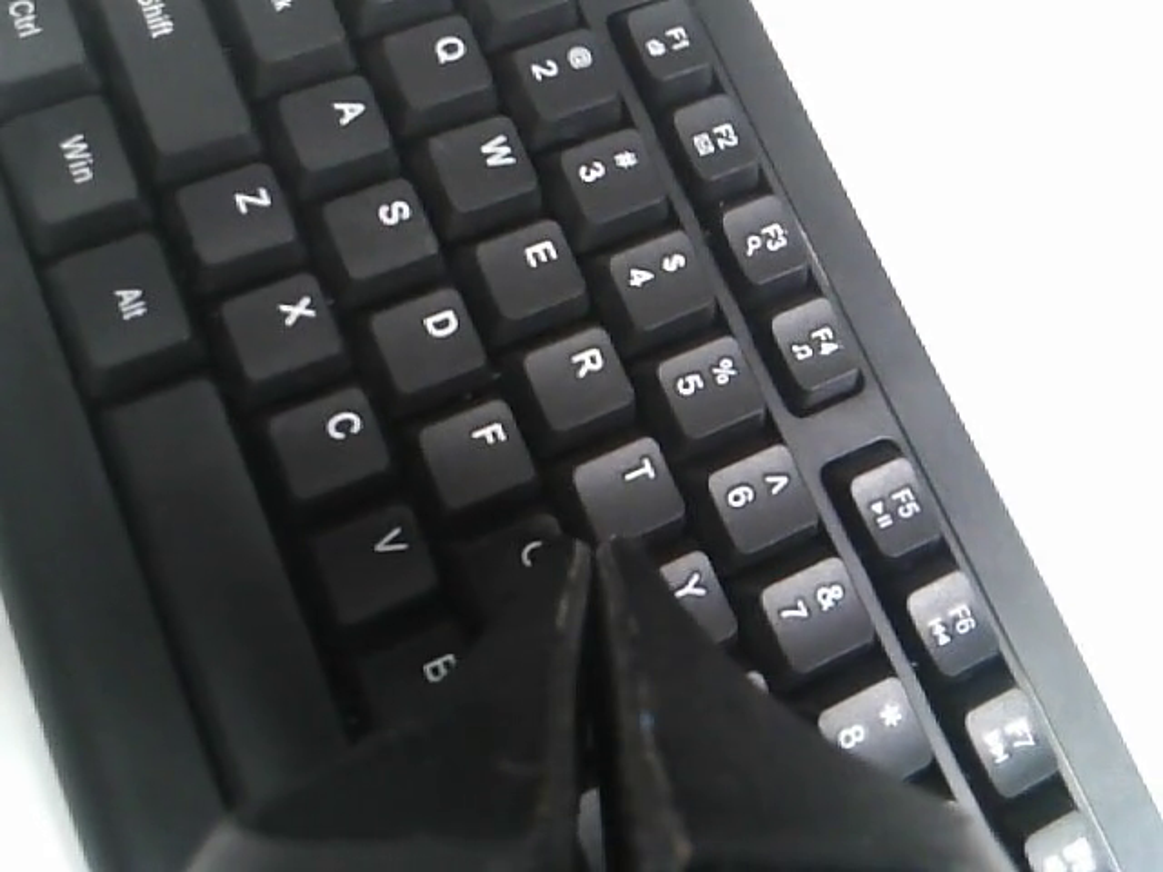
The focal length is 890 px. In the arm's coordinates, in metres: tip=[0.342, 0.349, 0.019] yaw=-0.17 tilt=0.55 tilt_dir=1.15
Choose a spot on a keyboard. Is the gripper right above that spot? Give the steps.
Keyboard: at (397, 291)
Spot straight below the gripper: (577, 643)
Error right in the picture ≈ -0.029 m
Error up in the picture ≈ 0.053 m
Picture right, in the arm's axes = (cos(yaw), sin(yaw)) = (cos(-0.17), sin(-0.17)) = (0.986, -0.169)
Picture up, in the arm's axes = (-sin(yaw), cos(yaw)) = (0.169, 0.986)
Move = error right × picture right + error up × picture up = -0.029 × (0.986, -0.169) + 0.053 × (0.169, 0.986) = (-0.020, 0.057) m
New position = tip + move = (0.342, 0.349) + (-0.020, 0.057) = (0.322, 0.406) m
Distance to move = √((-0.020)² + 0.057²) = 0.060 m
Lined up (within 0.02 m)? 0.060 ≥ 0.02, so no
